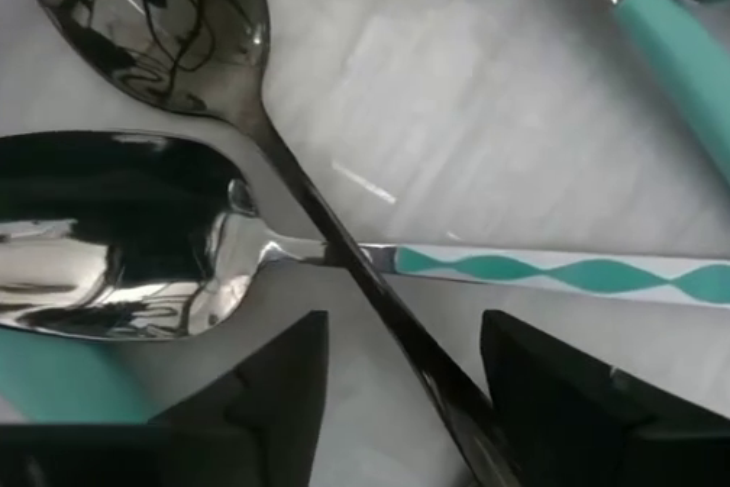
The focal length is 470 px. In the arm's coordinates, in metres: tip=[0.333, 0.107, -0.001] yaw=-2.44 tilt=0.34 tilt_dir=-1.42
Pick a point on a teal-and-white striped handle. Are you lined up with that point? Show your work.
Teal-and-white striped handle: pixel (588, 274)
Going straight down, the gripper lands at: (404, 326)
Offset right in the image ≈ 0.044 m
Offset up in the image ≈ 0.011 m
Image right, in the arm's axes = (cos(yaw), sin(yaw)) = (cos(-2.44), sin(-2.44)) = (-0.764, -0.645)
Image up, in the arm's axes = (-sin(yaw), cos(yaw)) = (0.645, -0.764)
Move = offset right * image right + offset up * image up = 0.044 * (-0.764, -0.645) + 0.011 * (0.645, -0.764) = (-0.027, -0.037) m
Goal = tip + move = (0.333, 0.107) + (-0.027, -0.037) = (0.306, 0.070) m
Length of the move = sqrt((-0.027)^2 + (-0.037)^2) = 0.046 m
Lined up (within 0.02 m)? 0.046 >= 0.02, so no
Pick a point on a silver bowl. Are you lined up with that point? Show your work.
Silver bowl: pixel (83, 232)
Going straight down, the gripper lands at: (404, 326)
Offset right in the image ≈ -0.063 m
Offset up in the image ≈ 0.023 m
Image right, in the arm's axes = (cos(yaw), sin(yaw)) = (cos(-2.44), sin(-2.44)) = (-0.764, -0.645)
Image up, in the arm's axes = (-sin(yaw), cos(yaw)) = (0.645, -0.764)
Move = offset right * image right + offset up * image up = -0.063 * (-0.764, -0.645) + 0.023 * (0.645, -0.764) = (0.063, 0.023) m
Goal = tip + move = (0.333, 0.107) + (0.063, 0.023) = (0.396, 0.130) m
Length of the move = sqrt(0.063^2 + 0.023^2) = 0.067 m
Lined up (within 0.02 m)? 0.067 >= 0.02, so no
